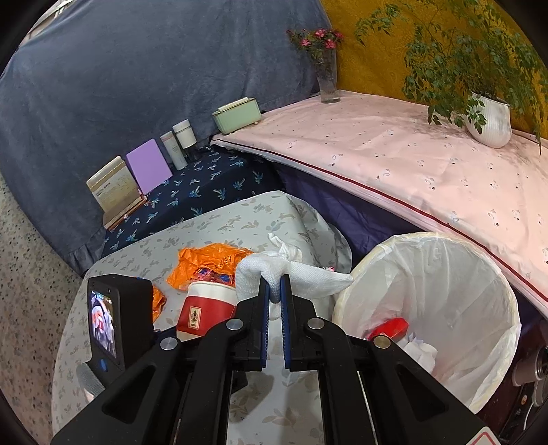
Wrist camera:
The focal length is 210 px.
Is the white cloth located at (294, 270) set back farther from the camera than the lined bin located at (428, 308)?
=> Nope
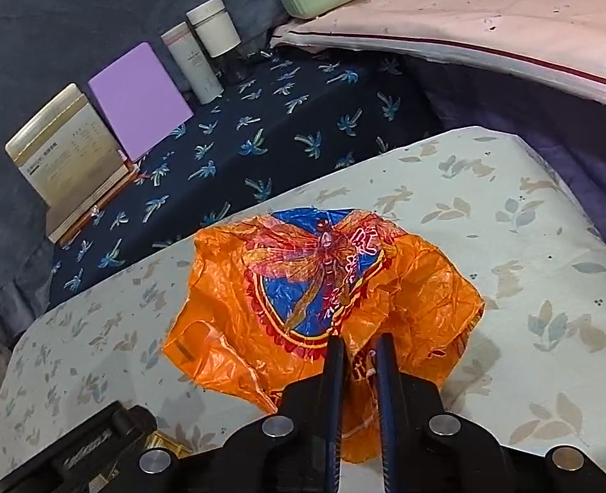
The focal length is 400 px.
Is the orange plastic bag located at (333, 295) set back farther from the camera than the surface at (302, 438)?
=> Yep
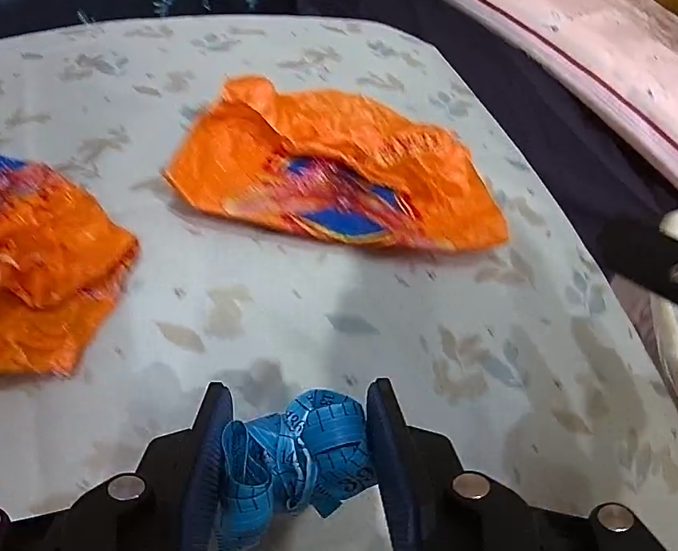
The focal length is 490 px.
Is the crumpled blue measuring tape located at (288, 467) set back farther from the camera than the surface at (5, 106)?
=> Nope
